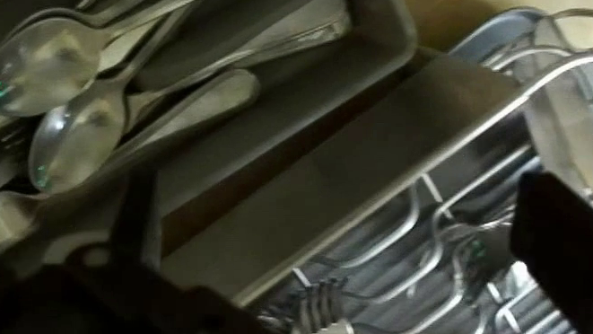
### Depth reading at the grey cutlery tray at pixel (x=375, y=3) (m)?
0.353 m

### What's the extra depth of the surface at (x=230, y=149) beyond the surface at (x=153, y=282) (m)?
0.256 m

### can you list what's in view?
there's a grey tray with spoons and other cutlery, a metal wire rack with forks in it, and dark gripper fingers at the edges.

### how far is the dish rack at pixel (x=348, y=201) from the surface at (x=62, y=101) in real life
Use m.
0.146 m

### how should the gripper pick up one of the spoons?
pinch it across the handle

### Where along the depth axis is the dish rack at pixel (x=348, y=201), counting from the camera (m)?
0.302 m

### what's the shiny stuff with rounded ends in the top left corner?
metal spoons

